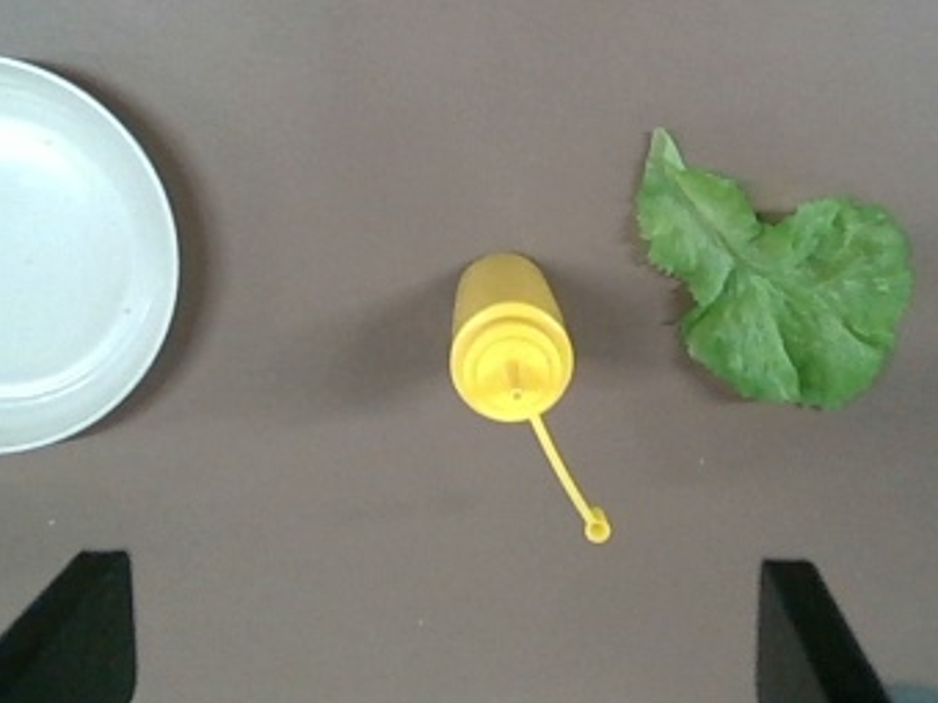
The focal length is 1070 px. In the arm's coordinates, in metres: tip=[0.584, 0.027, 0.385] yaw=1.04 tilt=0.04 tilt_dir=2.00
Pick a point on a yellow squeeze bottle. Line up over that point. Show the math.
Yellow squeeze bottle: pixel (509, 340)
Going straight down, the gripper lands at: (479, 250)
Offset right in the picture ≈ 0.012 m
Offset up in the picture ≈ -0.015 m
Picture right, in the arm's axes = (cos(yaw), sin(yaw)) = (cos(1.04), sin(1.04)) = (0.506, 0.862)
Picture up, in the arm's axes = (-sin(yaw), cos(yaw)) = (-0.862, 0.506)
Move = offset right · picture right + offset up · picture up = 0.012 · (0.506, 0.862) + (-0.015) · (-0.862, 0.506) = (0.019, 0.003) m
Target = tip + move = (0.584, 0.027) + (0.019, 0.003) = (0.603, 0.030) m
Length of the move = √(0.019² + 0.003²) = 0.019 m
Lined up before the move (within 0.02 m)? 0.019 < 0.02, so yes
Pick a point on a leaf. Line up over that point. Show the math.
Leaf: pixel (804, 299)
Going straight down, the gripper lands at: (479, 250)
Offset right in the picture ≈ 0.166 m
Offset up in the picture ≈ -0.026 m
Picture right, in the arm's axes = (cos(yaw), sin(yaw)) = (cos(1.04), sin(1.04)) = (0.506, 0.862)
Picture up, in the arm's axes = (-sin(yaw), cos(yaw)) = (-0.862, 0.506)
Move = offset right · picture right + offset up · picture up = 0.166 · (0.506, 0.862) + (-0.026) · (-0.862, 0.506) = (0.106, 0.130) m
Target = tip + move = (0.584, 0.027) + (0.106, 0.130) = (0.690, 0.157) m
Length of the move = √(0.106² + 0.130²) = 0.168 m
Lined up before the move (within 0.02 m)? 0.168 ≥ 0.02, so no
